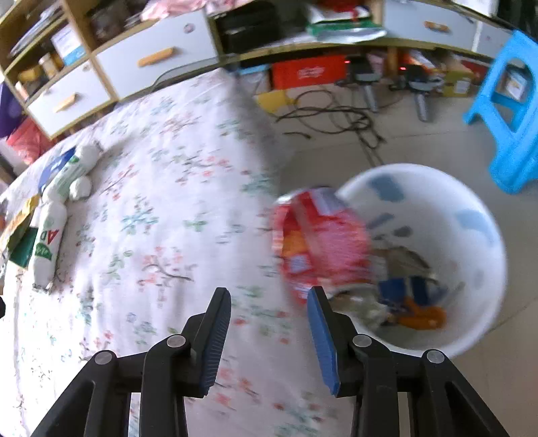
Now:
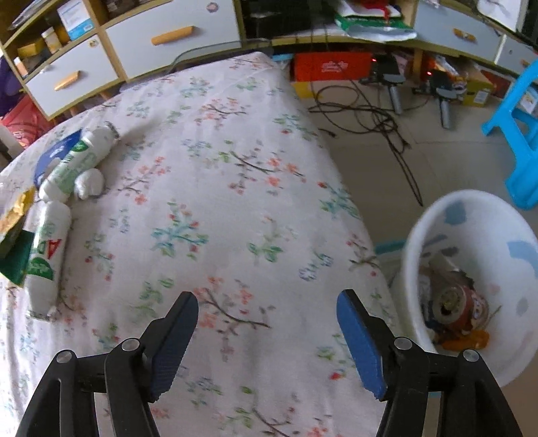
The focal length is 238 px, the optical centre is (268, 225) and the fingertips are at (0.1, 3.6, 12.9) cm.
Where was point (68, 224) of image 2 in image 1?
[64, 219]
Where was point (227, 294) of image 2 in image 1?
[166, 258]
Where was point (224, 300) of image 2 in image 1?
[164, 261]
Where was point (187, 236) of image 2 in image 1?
[144, 219]
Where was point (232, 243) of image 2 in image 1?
[174, 221]
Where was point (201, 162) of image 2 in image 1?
[160, 165]
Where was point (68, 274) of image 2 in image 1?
[63, 256]
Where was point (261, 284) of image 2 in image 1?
[189, 248]
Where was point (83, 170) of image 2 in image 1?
[76, 177]
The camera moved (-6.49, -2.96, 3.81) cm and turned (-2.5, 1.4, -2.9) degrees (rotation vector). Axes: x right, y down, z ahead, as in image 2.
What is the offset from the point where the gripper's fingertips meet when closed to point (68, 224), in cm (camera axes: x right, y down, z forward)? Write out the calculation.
Same point in image 1: (64, 219)
Lens distortion: too large to triangulate
Depth ≈ 17.0 cm
Right of the camera ≈ -19.5 cm
Down from the camera ≈ -0.1 cm
From the fingertips = (right, down, depth) - fingertips = (-19.5, -0.1, 17.0) - (0.1, 3.6, 12.9) = (-19.6, -3.7, 4.1) cm
Between the fingers? no
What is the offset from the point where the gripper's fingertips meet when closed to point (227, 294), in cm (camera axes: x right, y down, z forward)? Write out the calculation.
Same point in image 1: (166, 258)
Lens distortion: too large to triangulate
Depth ≈ 14.5 cm
Right of the camera ≈ -2.6 cm
Down from the camera ≈ 4.4 cm
From the fingertips = (right, down, depth) - fingertips = (-2.6, 4.4, 14.5) - (0.1, 3.6, 12.9) = (-2.7, 0.8, 1.6) cm
Between the fingers? maybe
